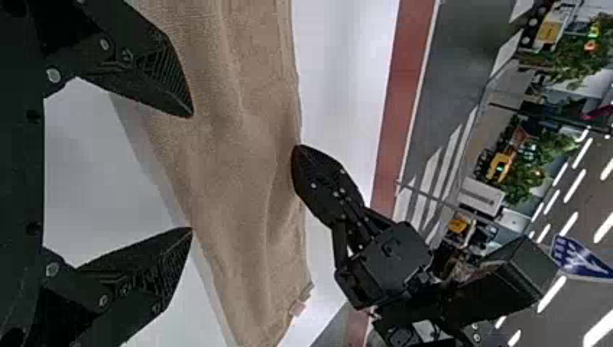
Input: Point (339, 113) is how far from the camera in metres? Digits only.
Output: 0.45
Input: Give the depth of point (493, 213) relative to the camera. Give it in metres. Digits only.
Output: 6.90
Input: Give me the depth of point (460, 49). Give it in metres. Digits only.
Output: 3.71
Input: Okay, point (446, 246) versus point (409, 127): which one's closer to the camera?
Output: point (409, 127)
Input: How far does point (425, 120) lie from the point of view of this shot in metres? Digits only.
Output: 3.70
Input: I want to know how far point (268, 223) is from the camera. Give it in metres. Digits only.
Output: 0.39
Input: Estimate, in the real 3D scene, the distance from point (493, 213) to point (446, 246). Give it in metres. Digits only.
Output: 2.40
